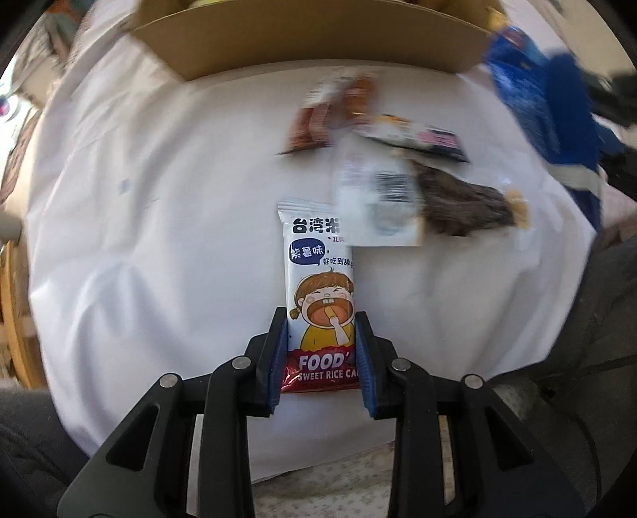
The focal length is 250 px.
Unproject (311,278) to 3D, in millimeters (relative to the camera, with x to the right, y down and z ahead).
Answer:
(-4, 10, 111)

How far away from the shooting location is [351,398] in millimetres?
122

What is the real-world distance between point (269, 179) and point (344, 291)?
80mm

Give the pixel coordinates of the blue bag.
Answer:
(541, 99)

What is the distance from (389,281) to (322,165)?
79mm

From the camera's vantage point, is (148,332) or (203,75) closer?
(148,332)

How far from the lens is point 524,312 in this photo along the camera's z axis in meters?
0.136

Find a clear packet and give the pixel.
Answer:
(378, 207)

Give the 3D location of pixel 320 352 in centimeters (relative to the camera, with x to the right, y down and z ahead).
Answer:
(0.0, 4.2, 10.1)

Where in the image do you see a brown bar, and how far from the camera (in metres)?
(314, 123), 0.129 metres

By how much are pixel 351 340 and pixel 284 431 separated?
0.076 metres

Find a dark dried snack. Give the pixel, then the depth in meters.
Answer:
(462,207), 0.133 meters

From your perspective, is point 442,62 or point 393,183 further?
point 442,62

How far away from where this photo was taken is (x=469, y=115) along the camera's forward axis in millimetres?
158

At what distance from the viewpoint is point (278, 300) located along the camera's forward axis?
0.424ft

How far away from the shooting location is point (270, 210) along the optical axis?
13.7 centimetres

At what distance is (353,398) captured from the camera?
122 millimetres

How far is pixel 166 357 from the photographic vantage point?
0.119 metres

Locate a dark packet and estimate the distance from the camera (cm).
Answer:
(418, 137), 13.5 cm

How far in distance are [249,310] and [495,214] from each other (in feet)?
0.550

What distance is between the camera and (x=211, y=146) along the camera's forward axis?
14.0 cm

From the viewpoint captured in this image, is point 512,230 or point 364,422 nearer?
point 364,422
